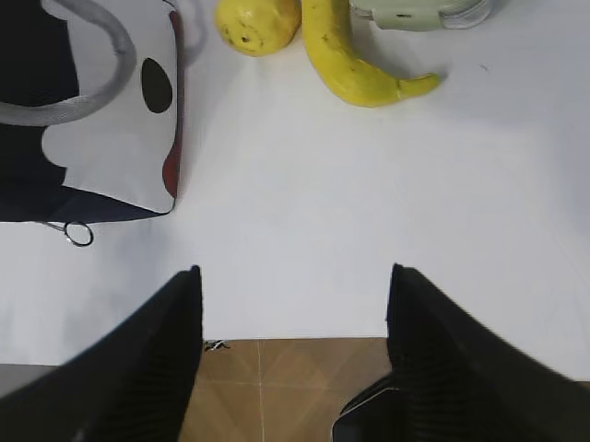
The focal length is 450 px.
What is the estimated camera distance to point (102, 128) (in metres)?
0.38

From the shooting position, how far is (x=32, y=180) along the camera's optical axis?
1.118 feet

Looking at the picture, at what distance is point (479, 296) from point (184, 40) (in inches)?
15.14

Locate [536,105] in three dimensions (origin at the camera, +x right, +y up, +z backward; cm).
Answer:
(15.1, 6.2, -28.8)

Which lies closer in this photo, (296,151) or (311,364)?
(296,151)

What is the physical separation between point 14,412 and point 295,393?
1.39 meters

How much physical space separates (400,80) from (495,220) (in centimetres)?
11.7

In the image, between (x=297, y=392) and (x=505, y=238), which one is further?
(x=297, y=392)

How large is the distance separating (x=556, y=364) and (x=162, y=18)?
0.45 m

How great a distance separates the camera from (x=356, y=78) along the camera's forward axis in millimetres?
326

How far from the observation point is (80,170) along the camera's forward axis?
14.52 inches

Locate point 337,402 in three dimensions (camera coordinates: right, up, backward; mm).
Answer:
(113, -553, -1264)

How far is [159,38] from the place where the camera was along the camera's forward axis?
44.9 centimetres

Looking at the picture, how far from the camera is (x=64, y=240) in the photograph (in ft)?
1.81

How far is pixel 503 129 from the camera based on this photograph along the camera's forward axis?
29.7cm

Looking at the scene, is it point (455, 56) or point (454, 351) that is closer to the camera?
point (454, 351)

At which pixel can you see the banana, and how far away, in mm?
[354, 63], 329 mm

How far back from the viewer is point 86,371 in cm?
7.4
